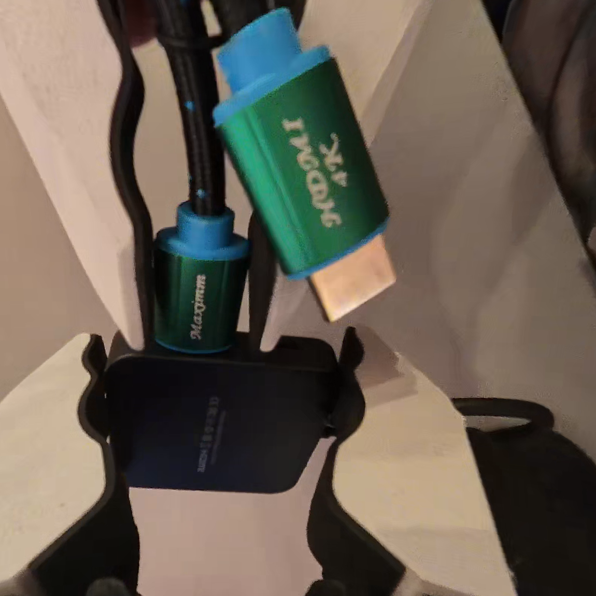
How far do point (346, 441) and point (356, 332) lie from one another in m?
0.05

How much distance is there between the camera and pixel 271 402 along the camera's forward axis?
10.8 cm

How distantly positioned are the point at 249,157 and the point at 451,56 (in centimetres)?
25.6

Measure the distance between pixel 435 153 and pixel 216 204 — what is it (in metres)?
0.23

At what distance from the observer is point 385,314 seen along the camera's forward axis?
0.28m

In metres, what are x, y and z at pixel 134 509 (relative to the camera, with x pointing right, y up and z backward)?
(-0.124, -0.162, -0.281)

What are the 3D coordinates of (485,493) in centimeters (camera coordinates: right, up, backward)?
(3.2, -3.5, -7.6)

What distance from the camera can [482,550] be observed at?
65 mm

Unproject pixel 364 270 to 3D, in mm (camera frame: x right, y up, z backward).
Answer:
(10, 4, -74)

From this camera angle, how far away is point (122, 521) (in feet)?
0.22

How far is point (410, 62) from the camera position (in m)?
0.28

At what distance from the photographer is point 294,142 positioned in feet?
0.21

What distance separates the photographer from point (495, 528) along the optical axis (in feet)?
0.23

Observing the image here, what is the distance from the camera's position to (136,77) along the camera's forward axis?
0.227ft

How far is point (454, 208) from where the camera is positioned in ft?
0.92
